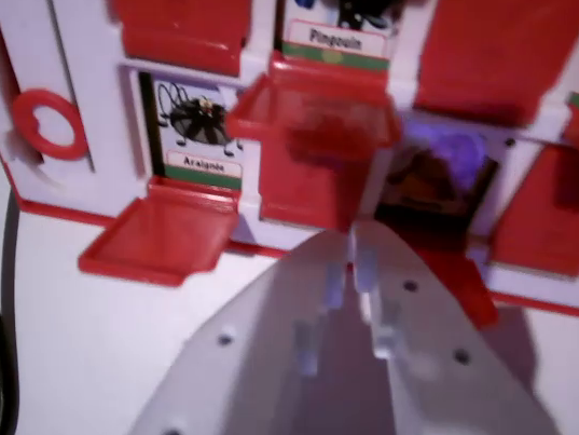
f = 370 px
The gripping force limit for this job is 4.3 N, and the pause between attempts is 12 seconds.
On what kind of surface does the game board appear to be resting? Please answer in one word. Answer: Table
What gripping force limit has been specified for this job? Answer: The specified gripping force limit is 4.3 N.
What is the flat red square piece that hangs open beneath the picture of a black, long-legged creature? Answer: It is an open flap of the game board.
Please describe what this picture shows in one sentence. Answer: The picture shows a gripper reaching toward a white and red game board with hinged flaps, some of which are open to reveal illustrated animal cards.
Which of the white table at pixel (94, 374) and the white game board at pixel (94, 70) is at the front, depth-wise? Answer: the white game board
